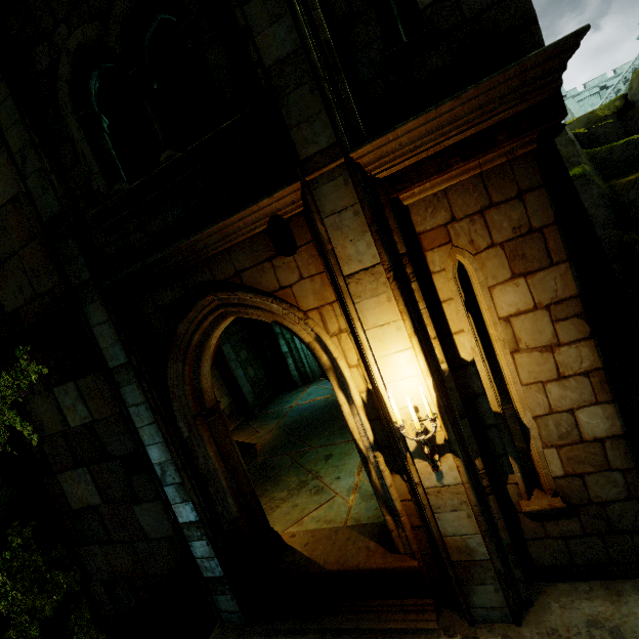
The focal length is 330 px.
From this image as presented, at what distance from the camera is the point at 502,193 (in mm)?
3352

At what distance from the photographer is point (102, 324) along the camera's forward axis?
4.72 m

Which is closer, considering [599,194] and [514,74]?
[514,74]

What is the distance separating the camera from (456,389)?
3.66 metres

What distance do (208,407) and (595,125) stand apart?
1503 cm

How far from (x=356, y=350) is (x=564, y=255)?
2337 mm

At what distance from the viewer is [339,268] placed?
3537 millimetres

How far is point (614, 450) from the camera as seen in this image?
11.5 feet

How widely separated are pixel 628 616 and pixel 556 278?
3.66 m

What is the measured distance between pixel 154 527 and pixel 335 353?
4.70 meters

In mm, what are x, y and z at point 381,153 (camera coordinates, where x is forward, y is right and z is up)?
(3304, 621, 1672)

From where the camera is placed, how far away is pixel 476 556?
3.74m

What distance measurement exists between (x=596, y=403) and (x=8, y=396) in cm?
886

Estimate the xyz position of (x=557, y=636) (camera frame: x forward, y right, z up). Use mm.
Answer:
(3506, 2554, -3404)

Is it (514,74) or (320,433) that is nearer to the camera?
(514,74)

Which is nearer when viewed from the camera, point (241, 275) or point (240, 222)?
point (240, 222)

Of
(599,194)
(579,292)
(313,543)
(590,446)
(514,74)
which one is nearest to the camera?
(514,74)

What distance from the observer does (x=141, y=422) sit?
4872 millimetres

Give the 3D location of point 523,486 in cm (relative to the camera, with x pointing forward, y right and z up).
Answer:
(384, 240, -197)

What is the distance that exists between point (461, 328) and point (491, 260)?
31.2 inches

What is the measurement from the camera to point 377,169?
3.39 m

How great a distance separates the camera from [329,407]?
12379 mm

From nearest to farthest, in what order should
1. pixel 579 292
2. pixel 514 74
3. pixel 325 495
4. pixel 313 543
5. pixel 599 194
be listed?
pixel 514 74 < pixel 579 292 < pixel 313 543 < pixel 325 495 < pixel 599 194
